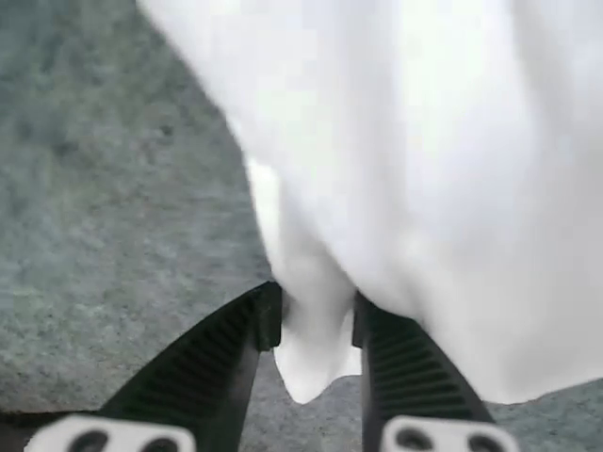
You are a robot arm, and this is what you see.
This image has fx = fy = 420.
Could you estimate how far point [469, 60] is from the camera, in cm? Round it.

9 cm

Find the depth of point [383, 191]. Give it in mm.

99 mm

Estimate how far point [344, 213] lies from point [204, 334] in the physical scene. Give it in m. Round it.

0.04 m

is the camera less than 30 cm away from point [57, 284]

yes

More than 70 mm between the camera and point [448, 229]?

yes

